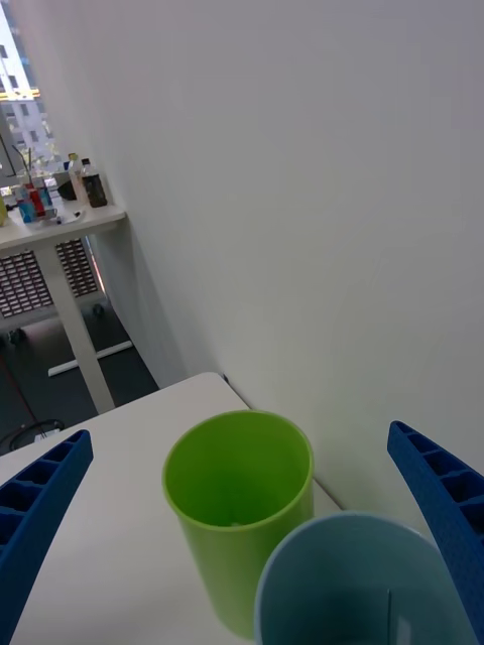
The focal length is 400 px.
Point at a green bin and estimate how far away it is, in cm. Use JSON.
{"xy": [232, 491], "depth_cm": 55.1}
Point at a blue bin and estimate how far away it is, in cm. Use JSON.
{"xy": [348, 578], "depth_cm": 37.7}
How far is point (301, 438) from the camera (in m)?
0.45
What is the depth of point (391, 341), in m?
0.40
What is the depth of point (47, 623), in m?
0.52
